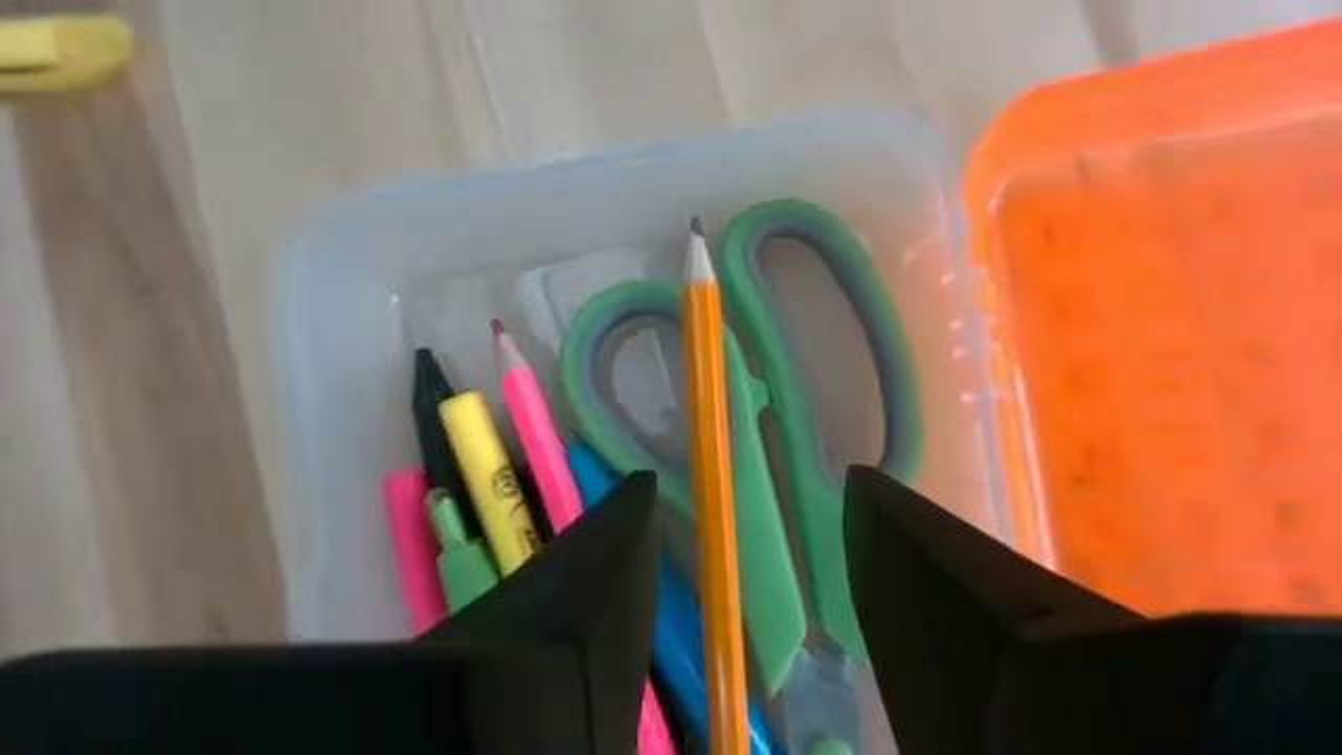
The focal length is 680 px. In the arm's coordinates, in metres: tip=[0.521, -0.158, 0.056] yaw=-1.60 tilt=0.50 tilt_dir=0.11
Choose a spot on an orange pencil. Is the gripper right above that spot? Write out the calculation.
Orange pencil: pixel (705, 363)
Spot straight below the gripper: (747, 488)
Gap right in the picture ≈ -0.009 m
Gap up in the picture ≈ 0.025 m
Picture right, in the arm's axes = (cos(yaw), sin(yaw)) = (cos(-1.60), sin(-1.60)) = (-0.029, -1.000)
Picture up, in the arm's axes = (-sin(yaw), cos(yaw)) = (1.000, -0.029)
Move = gap right × picture right + gap up × picture up = -0.009 × (-0.029, -1.000) + 0.025 × (1.000, -0.029) = (0.025, 0.008) m
Goal = tip + move = (0.521, -0.158) + (0.025, 0.008) = (0.546, -0.150) m
Length of the move = √(0.025² + 0.008²) = 0.026 m
Lined up (within 0.02 m)? 0.026 ≥ 0.02, so no
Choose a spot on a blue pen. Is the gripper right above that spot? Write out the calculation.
Blue pen: pixel (678, 628)
Spot straight below the gripper: (747, 488)
Gap right in the picture ≈ -0.014 m
Gap up in the picture ≈ -0.028 m
Picture right, in the arm's axes = (cos(yaw), sin(yaw)) = (cos(-1.60), sin(-1.60)) = (-0.029, -1.000)
Picture up, in the arm's axes = (-sin(yaw), cos(yaw)) = (1.000, -0.029)
Move = gap right × picture right + gap up × picture up = -0.014 × (-0.029, -1.000) + (-0.028) × (1.000, -0.029) = (-0.028, 0.015) m
Goal = tip + move = (0.521, -0.158) + (-0.028, 0.015) = (0.493, -0.143) m
Length of the move = √((-0.028)² + 0.015²) = 0.032 m
Lined up (within 0.02 m)? 0.032 ≥ 0.02, so no
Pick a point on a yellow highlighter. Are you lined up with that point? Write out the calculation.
Yellow highlighter: pixel (464, 410)
Spot straight below the gripper: (747, 488)
Gap right in the picture ≈ -0.058 m
Gap up in the picture ≈ 0.015 m
Picture right, in the arm's axes = (cos(yaw), sin(yaw)) = (cos(-1.60), sin(-1.60)) = (-0.029, -1.000)
Picture up, in the arm's axes = (-sin(yaw), cos(yaw)) = (1.000, -0.029)
Move = gap right × picture right + gap up × picture up = -0.058 × (-0.029, -1.000) + 0.015 × (1.000, -0.029) = (0.017, 0.058) m
Goal = tip + move = (0.521, -0.158) + (0.017, 0.058) = (0.538, -0.100) m
Length of the move = √(0.017² + 0.058²) = 0.060 m
Lined up (within 0.02 m)? 0.060 ≥ 0.02, so no
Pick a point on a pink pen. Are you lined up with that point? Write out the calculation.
Pink pen: pixel (525, 397)
Spot straight below the gripper: (747, 488)
Gap right in the picture ≈ -0.046 m
Gap up in the picture ≈ 0.019 m
Picture right, in the arm's axes = (cos(yaw), sin(yaw)) = (cos(-1.60), sin(-1.60)) = (-0.029, -1.000)
Picture up, in the arm's axes = (-sin(yaw), cos(yaw)) = (1.000, -0.029)
Move = gap right × picture right + gap up × picture up = -0.046 × (-0.029, -1.000) + 0.019 × (1.000, -0.029) = (0.020, 0.045) m
Goal = tip + move = (0.521, -0.158) + (0.020, 0.045) = (0.541, -0.113) m
Length of the move = √(0.020² + 0.045²) = 0.049 m
Lined up (within 0.02 m)? 0.049 ≥ 0.02, so no
